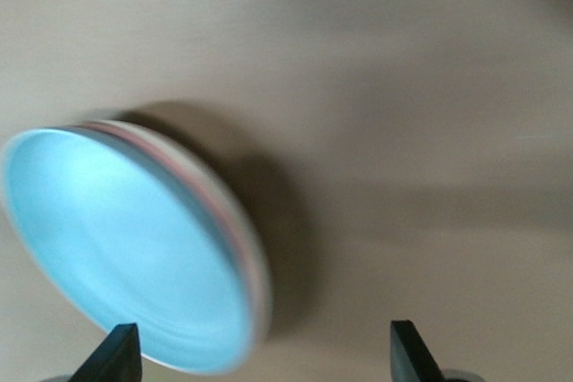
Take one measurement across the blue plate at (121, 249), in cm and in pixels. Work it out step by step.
Real size ≈ 20.1 cm
Edges: (24, 132), (240, 361)
Size in the image = √((240 - 24)² + (361 - 132)²) = 315 px
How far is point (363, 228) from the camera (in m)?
0.243
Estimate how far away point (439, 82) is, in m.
0.192
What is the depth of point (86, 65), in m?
0.288
